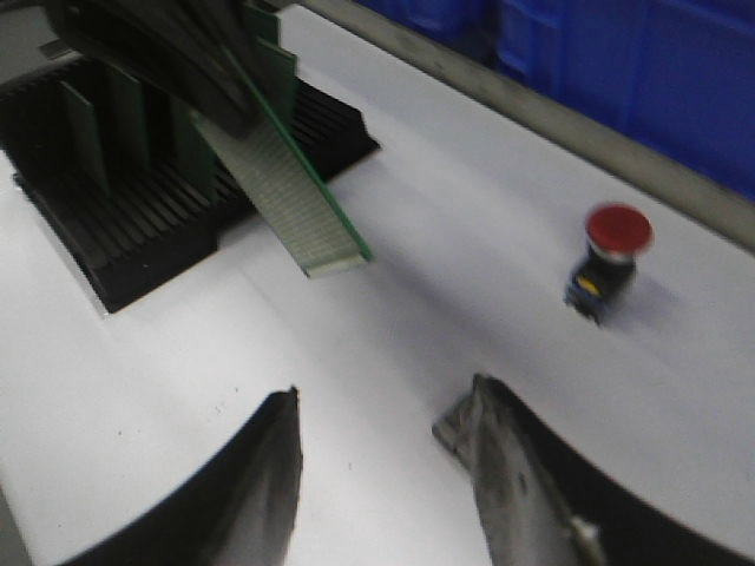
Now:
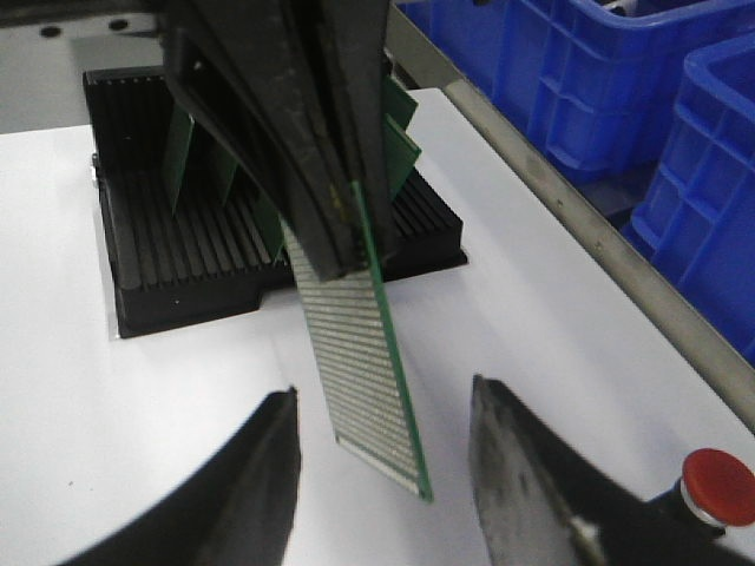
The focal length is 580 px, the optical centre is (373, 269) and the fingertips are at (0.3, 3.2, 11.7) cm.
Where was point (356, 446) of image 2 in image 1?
[320, 265]
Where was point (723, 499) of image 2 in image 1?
[623, 237]
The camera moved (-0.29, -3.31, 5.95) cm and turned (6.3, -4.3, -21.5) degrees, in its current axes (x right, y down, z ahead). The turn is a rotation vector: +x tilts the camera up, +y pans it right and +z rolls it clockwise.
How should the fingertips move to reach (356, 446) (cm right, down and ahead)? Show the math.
Same point in image 1: (320, 265)
Lens distortion: small
Without the rotation = (320, 265) rotated by (-6.3, 4.3, 21.5) degrees = (356, 316)
Parallax in y = 316 - 446 = -130 px
Pixels from centre = 316 - 269 = 47 px
Depth = (focal length · move down - pixels from centre · move ahead) / parallax = (580 · (-3.31) - 47 · 5.95) / (-130) = (-1919.8 - 279.65) / (-130) = -2199.45 / (-130) = 16.9 cm
Right of the camera = (x - centre x) · depth / focal length = (356 - 373) · 16.9 / 580 = -0.5 cm
Down from the camera = (y - centre y) · depth / focal length = (446 - 269) · 16.9 / 580 = 5.2 cm
From the fingertips = (right, down, depth) - fingertips = (-0.5, 5.2, 16.9) - (0.3, 3.2, 11.7) = (-0.8, 2.0, 5.2) cm
Between the fingers? no
